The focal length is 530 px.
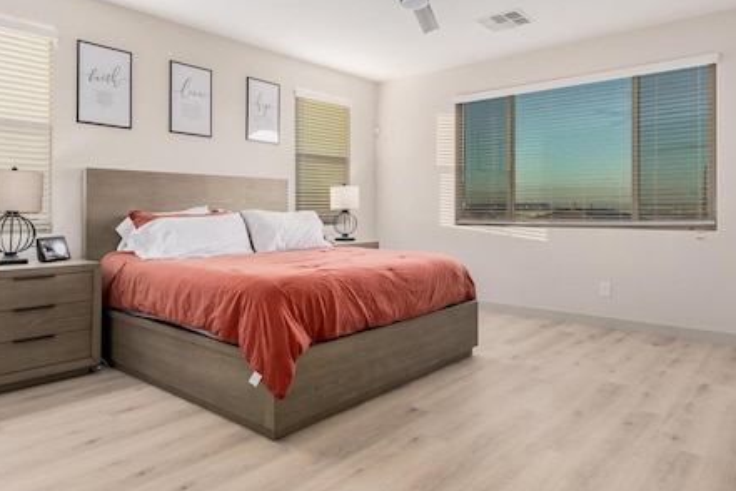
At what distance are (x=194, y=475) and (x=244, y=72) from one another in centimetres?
359

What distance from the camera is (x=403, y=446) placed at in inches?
93.7

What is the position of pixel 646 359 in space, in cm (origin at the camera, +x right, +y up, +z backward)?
(189, -77, -378)

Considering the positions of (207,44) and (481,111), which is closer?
(207,44)

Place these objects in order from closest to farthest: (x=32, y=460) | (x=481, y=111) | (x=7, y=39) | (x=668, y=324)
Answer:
1. (x=32, y=460)
2. (x=7, y=39)
3. (x=668, y=324)
4. (x=481, y=111)

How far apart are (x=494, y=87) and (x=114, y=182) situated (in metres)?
3.65

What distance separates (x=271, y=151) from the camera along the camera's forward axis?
16.3 ft

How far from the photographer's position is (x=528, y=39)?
461 centimetres

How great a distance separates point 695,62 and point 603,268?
70.4 inches

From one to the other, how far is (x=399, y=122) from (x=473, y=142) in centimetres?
92

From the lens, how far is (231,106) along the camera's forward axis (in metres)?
4.57

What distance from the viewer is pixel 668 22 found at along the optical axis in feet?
14.0

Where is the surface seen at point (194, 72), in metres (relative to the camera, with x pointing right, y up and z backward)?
(-1.45, 1.44, -4.23)

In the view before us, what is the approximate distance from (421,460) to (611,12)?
3566mm

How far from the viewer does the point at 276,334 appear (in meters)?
2.35

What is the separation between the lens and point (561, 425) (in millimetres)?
2659

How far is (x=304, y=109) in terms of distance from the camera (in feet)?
17.5

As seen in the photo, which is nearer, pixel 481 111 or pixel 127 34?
pixel 127 34

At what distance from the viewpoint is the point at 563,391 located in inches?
123

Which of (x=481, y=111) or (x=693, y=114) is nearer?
(x=693, y=114)

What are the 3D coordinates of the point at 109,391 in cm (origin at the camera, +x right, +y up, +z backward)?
(-145, -81, -294)

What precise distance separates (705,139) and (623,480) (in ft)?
10.5

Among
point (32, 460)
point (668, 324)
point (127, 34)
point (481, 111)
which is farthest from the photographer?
point (481, 111)
